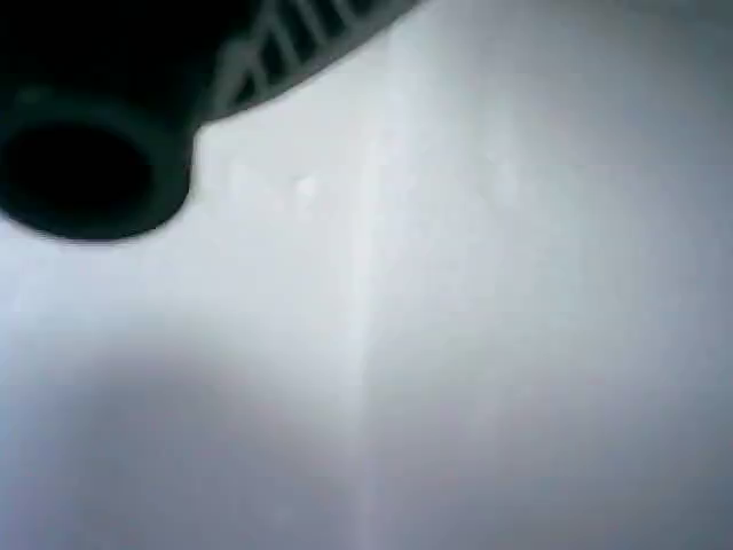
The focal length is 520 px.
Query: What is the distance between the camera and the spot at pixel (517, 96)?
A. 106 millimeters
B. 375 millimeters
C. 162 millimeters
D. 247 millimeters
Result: C
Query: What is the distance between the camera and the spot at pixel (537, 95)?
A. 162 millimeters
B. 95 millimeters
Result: A
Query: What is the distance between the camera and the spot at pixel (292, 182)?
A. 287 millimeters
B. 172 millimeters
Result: B
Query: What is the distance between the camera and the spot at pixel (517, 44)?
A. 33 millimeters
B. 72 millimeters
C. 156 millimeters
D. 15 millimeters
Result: C
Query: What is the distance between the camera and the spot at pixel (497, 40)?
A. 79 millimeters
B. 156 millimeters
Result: B
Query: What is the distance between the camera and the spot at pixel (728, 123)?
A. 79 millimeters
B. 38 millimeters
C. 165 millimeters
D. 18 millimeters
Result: C
